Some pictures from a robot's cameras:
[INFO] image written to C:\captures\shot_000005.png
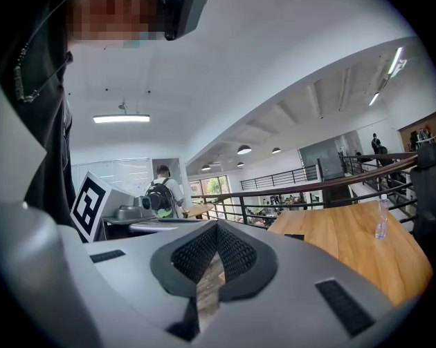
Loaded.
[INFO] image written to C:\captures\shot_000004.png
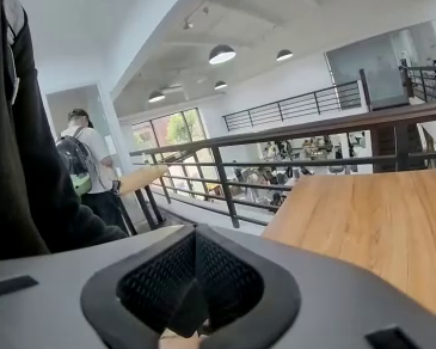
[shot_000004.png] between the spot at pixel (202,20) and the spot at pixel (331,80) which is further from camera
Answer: The spot at pixel (331,80).
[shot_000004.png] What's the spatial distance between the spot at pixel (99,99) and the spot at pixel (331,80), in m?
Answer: 6.39 m.
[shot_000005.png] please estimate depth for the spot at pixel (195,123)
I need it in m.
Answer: 2.69 m.
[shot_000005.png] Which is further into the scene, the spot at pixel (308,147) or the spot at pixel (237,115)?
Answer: The spot at pixel (308,147).
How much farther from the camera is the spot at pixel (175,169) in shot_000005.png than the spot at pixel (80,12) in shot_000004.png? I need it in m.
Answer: 1.83 m.
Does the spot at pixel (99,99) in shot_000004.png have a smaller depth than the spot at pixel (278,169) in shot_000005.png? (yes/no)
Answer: Yes.
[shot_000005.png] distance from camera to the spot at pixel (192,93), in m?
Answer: 2.32 m.
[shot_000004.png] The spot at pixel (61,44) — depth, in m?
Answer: 1.76 m.
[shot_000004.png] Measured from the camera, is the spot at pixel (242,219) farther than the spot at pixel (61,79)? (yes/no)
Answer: No.
